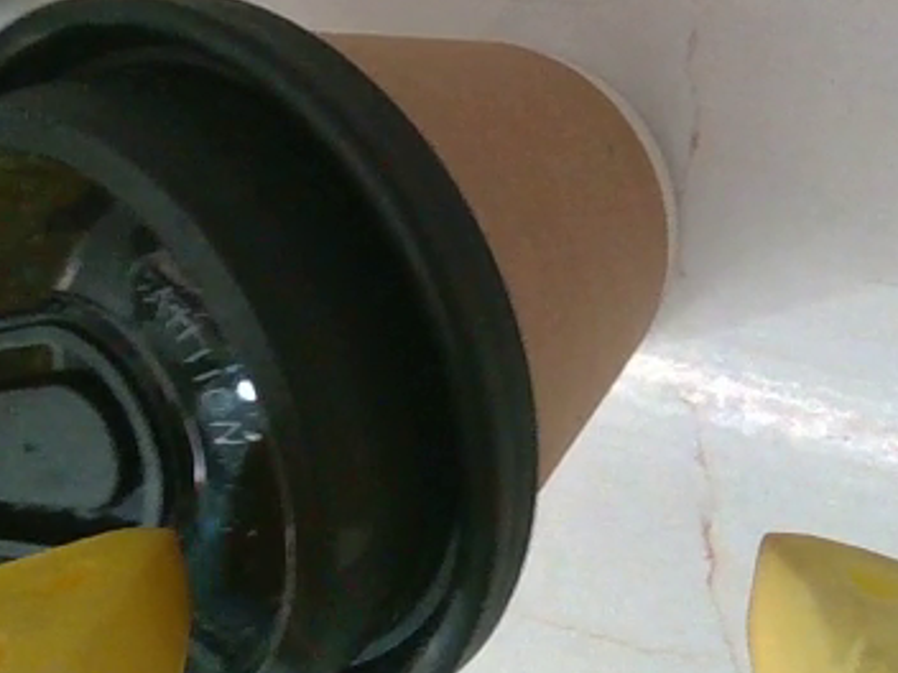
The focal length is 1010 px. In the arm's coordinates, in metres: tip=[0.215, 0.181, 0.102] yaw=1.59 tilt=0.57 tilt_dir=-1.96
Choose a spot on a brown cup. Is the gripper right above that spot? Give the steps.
Brown cup: at (537, 187)
Going straight down, the gripper lands at: (483, 565)
Error right in the picture ~ -0.011 m (measured parallel to the ground, though from here the point appears right of the landing spot)
Error up in the picture ~ 0.030 m
Picture right, in the arm's axes = (cos(yaw), sin(yaw)) = (cos(1.59), sin(1.59)) = (-0.019, 1.000)
Picture up, in the arm's axes = (-sin(yaw), cos(yaw)) = (-1.000, -0.019)
Move = error right * picture right + error up * picture up = -0.011 * (-0.019, 1.000) + 0.030 * (-1.000, -0.019) = (-0.030, -0.012) m
Goal = tip + move = (0.215, 0.181) + (-0.030, -0.012) = (0.185, 0.169) m
Length of the move = sqrt((-0.030)**2 + (-0.012)**2) = 0.032 m
Lined up (within 0.02 m)? 0.032 >= 0.02, so no
